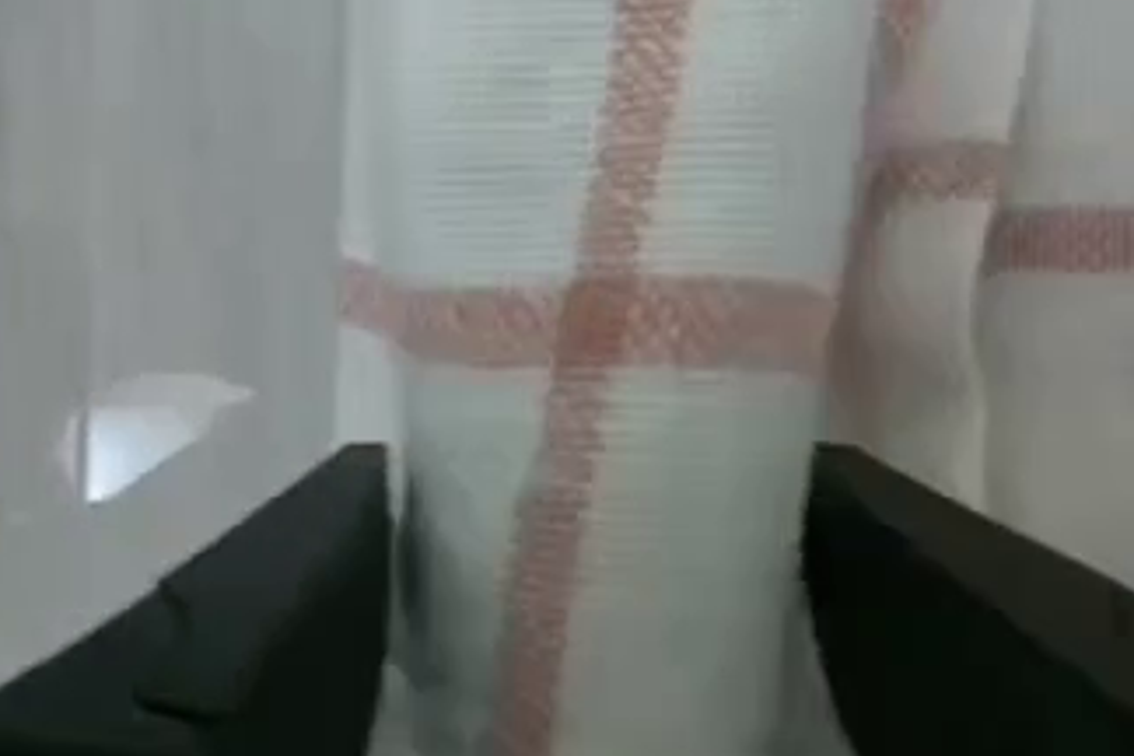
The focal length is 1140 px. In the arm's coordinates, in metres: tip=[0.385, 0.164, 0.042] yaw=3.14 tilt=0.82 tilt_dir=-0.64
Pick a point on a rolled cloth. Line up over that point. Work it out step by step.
Rolled cloth: pixel (579, 323)
Where the gripper would land: (605, 486)
Error right in the image ≈ 0.007 m (measured in the arm's xy plane; from this camera angle, the point appears left of the landing spot)
Error up in the image ≈ 0.015 m
Image right, in the arm's axes = (cos(yaw), sin(yaw)) = (cos(3.14), sin(3.14)) = (-1.000, 0.002)
Image up, in the arm's axes = (-sin(yaw), cos(yaw)) = (-0.002, -1.000)
Move = error right * image right + error up * image up = 0.007 * (-1.000, 0.002) + 0.015 * (-0.002, -1.000) = (-0.007, -0.015) m
Goal = tip + move = (0.385, 0.164) + (-0.007, -0.015) = (0.378, 0.149) m
Length of the move = sqrt((-0.007)^2 + (-0.015)^2) = 0.017 m
Lined up before the move (within 0.02 m)? 0.017 < 0.02, so yes
